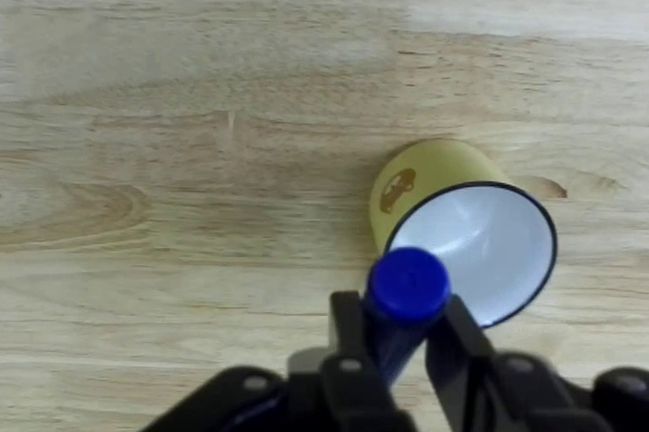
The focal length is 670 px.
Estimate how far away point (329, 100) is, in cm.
40.6
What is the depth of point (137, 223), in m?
0.44
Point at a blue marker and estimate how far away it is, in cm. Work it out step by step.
Position in the image: (408, 284)
Opposite edges: (365, 289), (427, 331)
Size in the image = √((427 - 365)² + (331 - 289)²) = 75 px
Actual size ≈ 1.6 cm
Distance from the camera = focal length · actual size / size in the image = 670 · 1.6 / 75 = 14.3 cm
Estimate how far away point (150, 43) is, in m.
0.38
